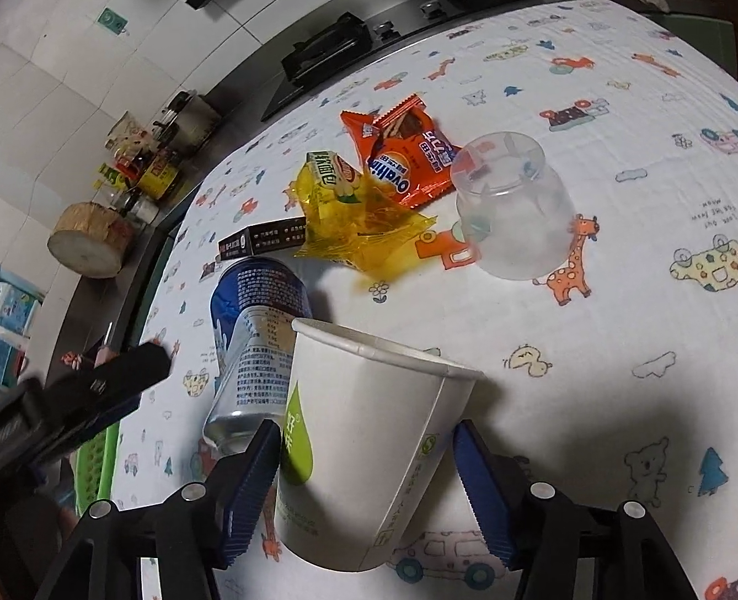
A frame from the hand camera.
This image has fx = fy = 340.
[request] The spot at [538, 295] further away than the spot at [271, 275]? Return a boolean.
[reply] false
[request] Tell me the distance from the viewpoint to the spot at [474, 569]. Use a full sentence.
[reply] In camera coordinates, the spot at [474, 569] has a depth of 10.0 cm.
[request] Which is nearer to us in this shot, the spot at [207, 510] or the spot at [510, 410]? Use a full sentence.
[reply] The spot at [207, 510] and the spot at [510, 410] differ in depth, and the closer of them is the spot at [207, 510].
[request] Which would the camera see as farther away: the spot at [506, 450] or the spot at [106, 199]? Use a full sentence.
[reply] Seen from the camera, of the spot at [506, 450] and the spot at [106, 199] the further one is the spot at [106, 199].
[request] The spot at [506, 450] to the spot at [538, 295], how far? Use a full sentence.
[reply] The spot at [538, 295] lies at a distance from the spot at [506, 450] of about 7.1 cm.
